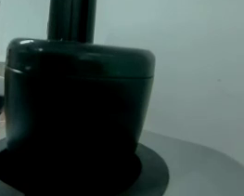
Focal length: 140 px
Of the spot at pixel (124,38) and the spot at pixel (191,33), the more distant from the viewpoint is the spot at pixel (124,38).
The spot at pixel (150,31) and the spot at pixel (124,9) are 35 cm apart.
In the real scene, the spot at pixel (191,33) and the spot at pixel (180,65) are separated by 16 cm, point to point.
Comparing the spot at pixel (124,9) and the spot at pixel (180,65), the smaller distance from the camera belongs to the spot at pixel (180,65).
